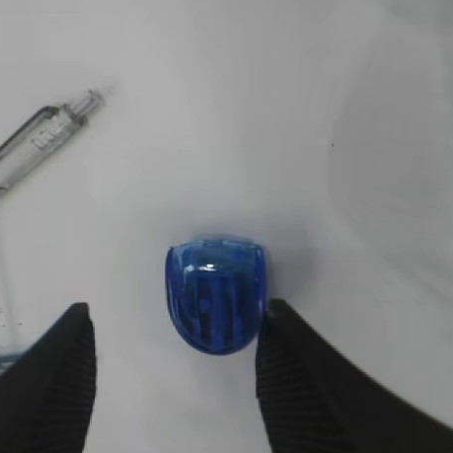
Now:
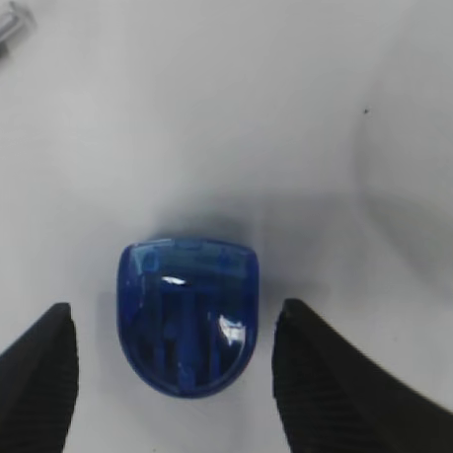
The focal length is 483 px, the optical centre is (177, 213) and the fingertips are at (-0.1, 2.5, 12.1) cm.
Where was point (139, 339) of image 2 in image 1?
[182, 312]
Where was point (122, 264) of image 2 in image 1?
[168, 260]
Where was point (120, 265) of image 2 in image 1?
[167, 261]
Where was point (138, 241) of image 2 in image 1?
[180, 242]
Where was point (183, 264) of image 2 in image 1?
[211, 257]
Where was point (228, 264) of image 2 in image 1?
[242, 257]
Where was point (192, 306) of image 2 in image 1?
[219, 286]
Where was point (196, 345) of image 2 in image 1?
[223, 315]
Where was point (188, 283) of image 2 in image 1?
[216, 270]
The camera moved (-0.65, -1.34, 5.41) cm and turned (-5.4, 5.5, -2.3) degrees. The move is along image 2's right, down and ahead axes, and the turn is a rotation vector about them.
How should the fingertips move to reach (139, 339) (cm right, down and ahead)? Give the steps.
Match in image 1: (182, 312)
Lens distortion: small
With the camera's turn undone = (182, 312) rotated by (5.4, -5.5, 2.3) degrees = (133, 265)
Shift in y = 265 - 339 = -74 px
Pixels from centre = 265 - 213 = 52 px
Depth = (focal length * move down - pixels from centre * move ahead) / shift = (483 * (-1.34) - 52 * 5.41) / (-74) = (-647.22 - 281.32) / (-74) = -928.54 / (-74) = 12.5 cm
Right of the camera = (x - centre x) * depth / focal length = (139 - 177) * 12.5 / 483 = -1.0 cm
Down from the camera = (y - centre y) * depth / focal length = (339 - 213) * 12.5 / 483 = 3.3 cm
From the fingertips = (right, down, depth) - fingertips = (-1.0, 3.3, 12.5) - (-0.1, 2.5, 12.1) = (-0.9, 0.8, 0.4) cm
Is that point where the fingertips would close? yes
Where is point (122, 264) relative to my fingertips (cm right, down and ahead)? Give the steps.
Match in image 1: (168, 260)
Lens distortion: small
With the camera's turn undone = (168, 260) rotated by (5.4, -5.5, 2.3) degrees = (121, 213)
Shift in y = 213 - 264 = -51 px
Pixels from centre = 213 - 213 = 0 px
Depth = (focal length * move down - pixels from centre * move ahead) / shift = (483 * (-1.34) - 0 * 5.41) / (-51) = (-647.22 - 0) / (-51) = -647.22 / (-51) = 12.7 cm
Right of the camera = (x - centre x) * depth / focal length = (122 - 177) * 12.7 / 483 = -1.4 cm
Down from the camera = (y - centre y) * depth / focal length = (264 - 213) * 12.7 / 483 = 1.3 cm
From the fingertips = (right, down, depth) - fingertips = (-1.4, 1.3, 12.7) - (-0.1, 2.5, 12.1) = (-1.3, -1.2, 0.6) cm
Is that point where the fingertips would close? maybe
